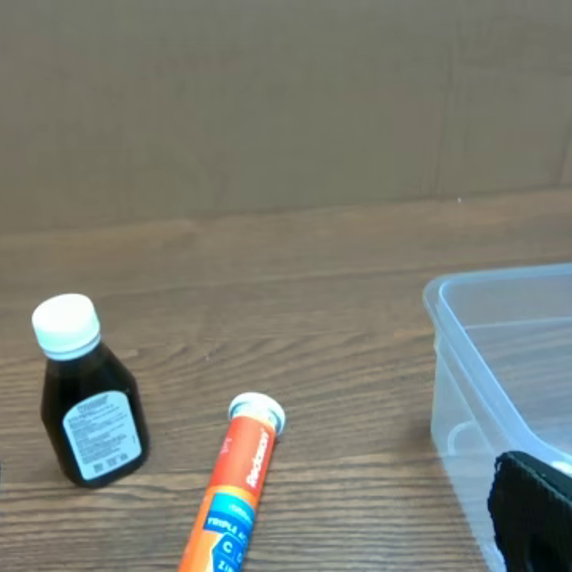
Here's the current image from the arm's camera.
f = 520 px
Considering the dark bottle and the orange tube, which is closer to the gripper's fingertip position?
=> the orange tube
As the image shows it, is the white cap @ [67, 324] left or right of the orange tube?
=> left
Is the white cap @ [67, 324] located up or down from the orange tube, as seen in the picture?
=> up
